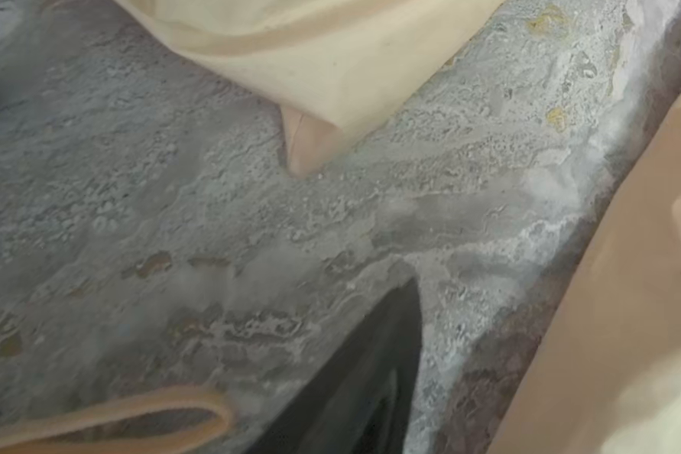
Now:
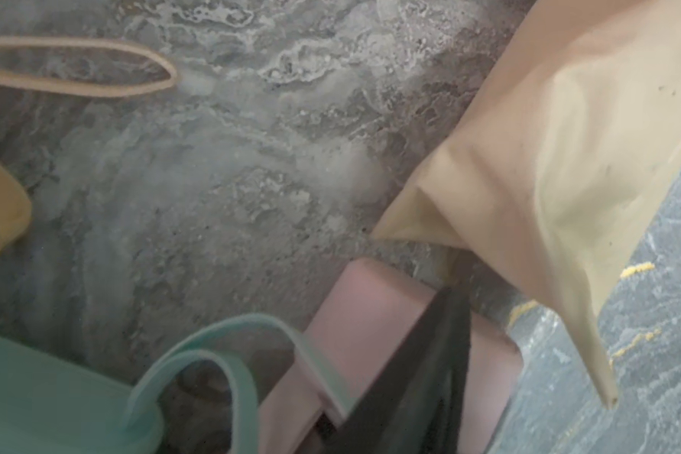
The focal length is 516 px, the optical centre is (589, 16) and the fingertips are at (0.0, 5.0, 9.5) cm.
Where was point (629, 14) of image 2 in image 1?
[672, 363]
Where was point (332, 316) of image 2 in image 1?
out of view
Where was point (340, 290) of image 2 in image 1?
out of view
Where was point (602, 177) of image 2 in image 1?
out of view
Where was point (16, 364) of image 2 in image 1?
out of view
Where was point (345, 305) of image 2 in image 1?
out of view
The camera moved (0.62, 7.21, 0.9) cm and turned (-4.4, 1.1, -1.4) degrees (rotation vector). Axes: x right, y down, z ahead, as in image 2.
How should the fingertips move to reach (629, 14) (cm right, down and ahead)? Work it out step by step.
In image 1: (672, 363)
Lens distortion: small
Without the rotation = (672, 363) rotated by (4.4, -1.1, 1.4) degrees = (651, 309)
Shift in y = 309 − 14 = 295 px
Pixels from centre = 309 − 16 = 293 px
Depth = (focal length × move down − pixels from centre × move ahead) / shift = (516 × 7.21 − 293 × 0.9) / 295 = (3720.36 − 263.7) / 295 = 3456.66 / 295 = 11.7 cm
Right of the camera = (x − centre x) × depth / focal length = (629 − 589) × 11.7 / 516 = 0.9 cm
Down from the camera = (y − centre y) × depth / focal length = (14 − 16) × 11.7 / 516 = 0.0 cm
Offset = (right, down, depth) − fingertips = (0.9, 0.0, 11.7) − (0.0, 5.0, 9.5) = (0.9, -5.0, 2.2) cm
Between the fingers? no
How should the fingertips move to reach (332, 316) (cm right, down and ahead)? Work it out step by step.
In image 1: out of view, so can't triangulate
Depth by eye ≈ 12.2 cm
Right of the camera ≈ -6.1 cm
Down from the camera ≈ 6.7 cm
Offset = (right, down, depth) − fingertips = (-6.1, 6.7, 12.2) − (0.0, 5.0, 9.5) = (-6.1, 1.7, 2.7) cm
Between the fingers? no
